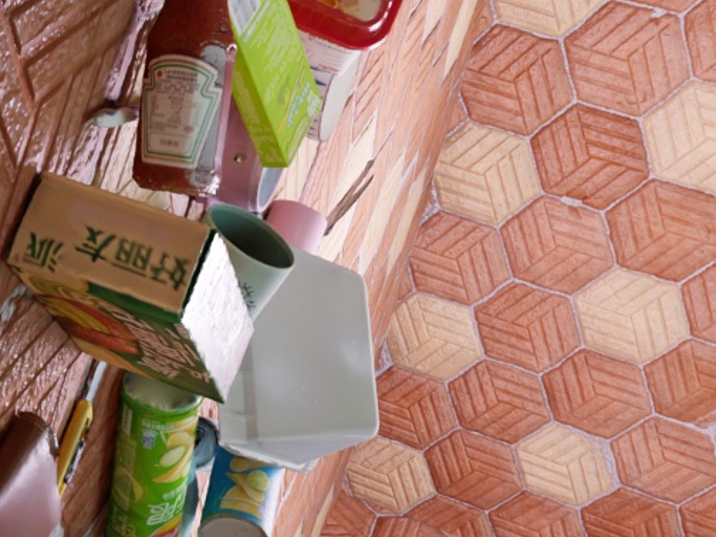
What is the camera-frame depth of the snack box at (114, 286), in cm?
84.7
